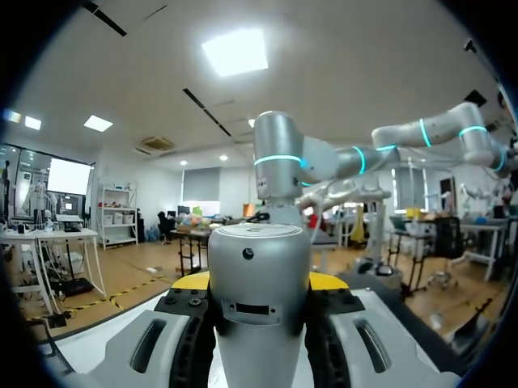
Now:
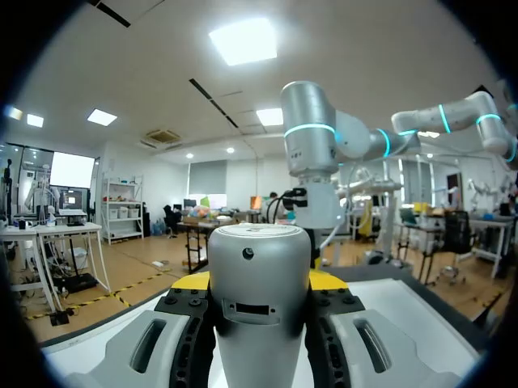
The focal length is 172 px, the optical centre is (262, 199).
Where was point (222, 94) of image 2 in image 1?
[215, 103]
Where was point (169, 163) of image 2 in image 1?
[163, 170]
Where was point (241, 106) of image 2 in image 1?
[233, 115]
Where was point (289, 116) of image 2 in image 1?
[259, 146]
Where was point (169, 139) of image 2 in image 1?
[163, 146]
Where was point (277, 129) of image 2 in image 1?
hidden
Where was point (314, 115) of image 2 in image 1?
[280, 147]
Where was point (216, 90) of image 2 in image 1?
[209, 99]
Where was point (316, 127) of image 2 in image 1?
[281, 158]
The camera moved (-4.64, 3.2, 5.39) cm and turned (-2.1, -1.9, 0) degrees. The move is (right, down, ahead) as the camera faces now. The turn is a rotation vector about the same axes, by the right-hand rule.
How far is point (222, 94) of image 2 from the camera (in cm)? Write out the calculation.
Same point in image 1: (215, 103)
Lens distortion: too large to triangulate
Estimated depth ≈ 222.0 cm
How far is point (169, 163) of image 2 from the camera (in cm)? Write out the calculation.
Same point in image 1: (163, 170)
Lens distortion: too large to triangulate
Estimated depth ≈ 513.6 cm
